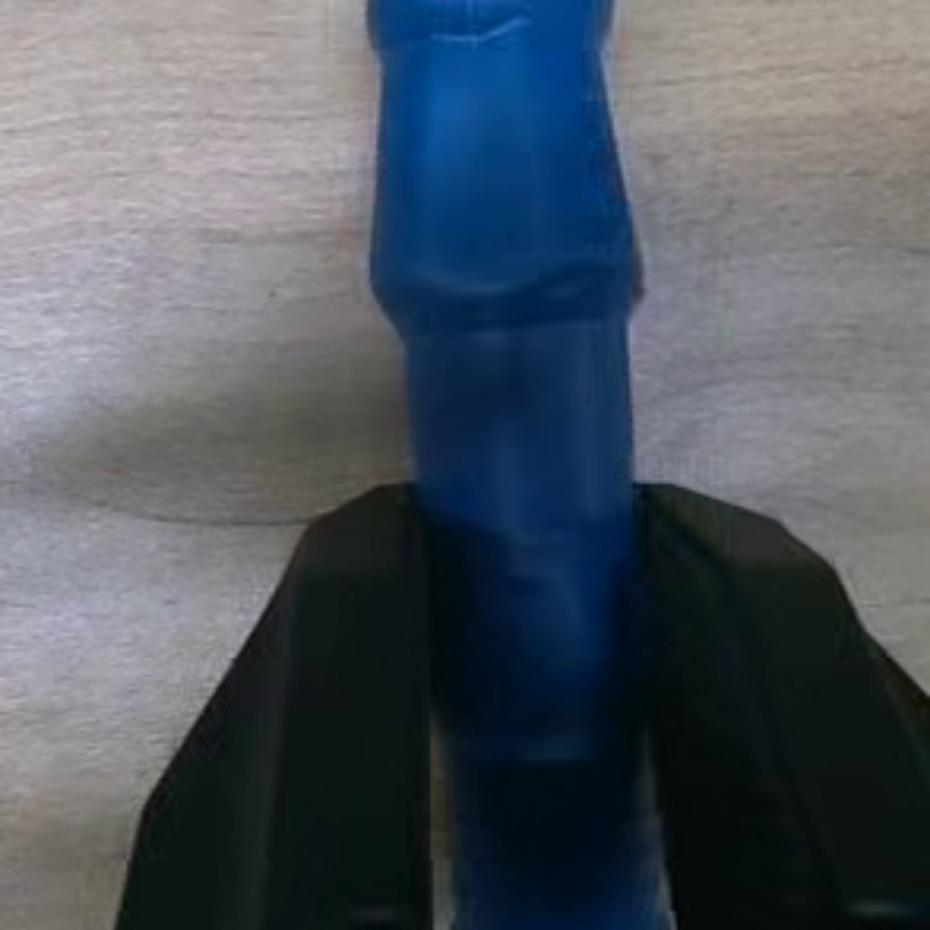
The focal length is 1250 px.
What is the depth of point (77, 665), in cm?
11.0
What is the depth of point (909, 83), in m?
0.114
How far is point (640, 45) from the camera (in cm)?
11.4
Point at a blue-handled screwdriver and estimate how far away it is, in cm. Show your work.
Pixel: (510, 371)
Endpoints: (416, 489), (631, 478)
Apparent span = sqrt((631 - 416)^2 + (489 - 478)^2) = 215 px
True span ≈ 1.5 cm
Distance from the camera = focal length * true span / apparent span = 1250 * 1.5 / 215 = 8.7 cm
